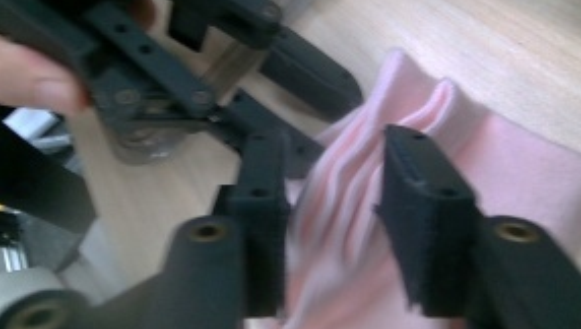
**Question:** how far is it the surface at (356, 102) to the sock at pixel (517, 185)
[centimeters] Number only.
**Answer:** 6.7

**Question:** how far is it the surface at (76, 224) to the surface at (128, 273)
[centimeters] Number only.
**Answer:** 34.0

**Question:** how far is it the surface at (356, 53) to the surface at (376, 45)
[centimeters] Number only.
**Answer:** 0.9

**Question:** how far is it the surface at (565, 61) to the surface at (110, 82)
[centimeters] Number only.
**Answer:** 14.6

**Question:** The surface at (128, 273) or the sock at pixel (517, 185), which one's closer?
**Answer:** sock at pixel (517, 185)

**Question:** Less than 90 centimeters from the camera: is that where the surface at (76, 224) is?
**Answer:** yep

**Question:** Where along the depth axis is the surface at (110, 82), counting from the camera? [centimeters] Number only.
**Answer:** 13.6

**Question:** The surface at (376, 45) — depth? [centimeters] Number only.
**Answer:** 18.0

